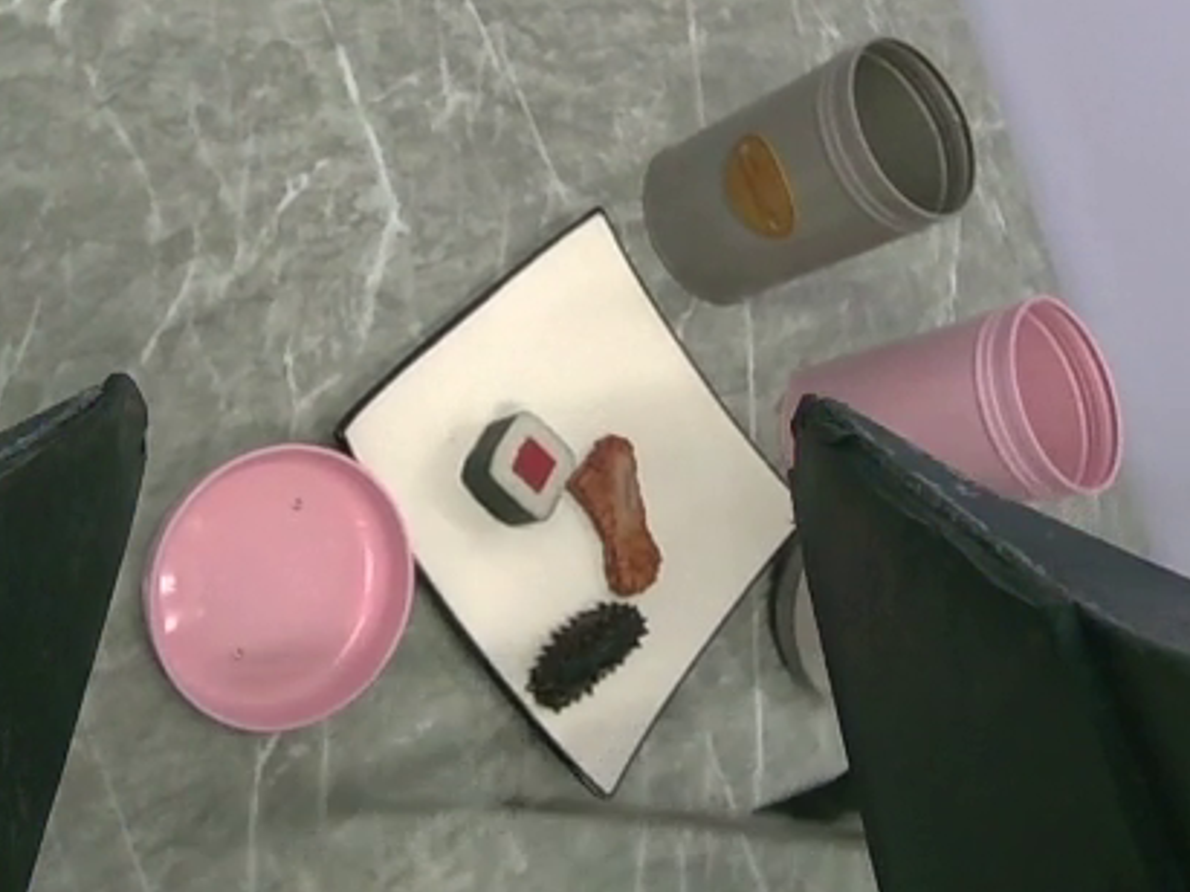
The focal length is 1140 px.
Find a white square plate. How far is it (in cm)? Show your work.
Pixel: (566, 340)
Edges: (460, 314), (693, 661)
Size in pixels = sqrt((693 - 460)^2 + (661 - 314)^2) = 418 px
Physical size ≈ 21.4 cm
Distance = focal length * physical size / size in pixels = 1140 * 21.4 / 418 = 58.4 cm
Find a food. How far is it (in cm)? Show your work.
Pixel: (606, 479)
Edges: (595, 444), (633, 593)
Size in pixels = sqrt((633 - 595)^2 + (593 - 444)^2) = 154 px
Physical size ≈ 7.6 cm
Distance = focal length * physical size / size in pixels = 1140 * 7.6 / 154 = 56.3 cm
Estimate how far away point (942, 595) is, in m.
0.10
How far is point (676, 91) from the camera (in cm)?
72.7
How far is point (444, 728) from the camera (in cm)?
50.6
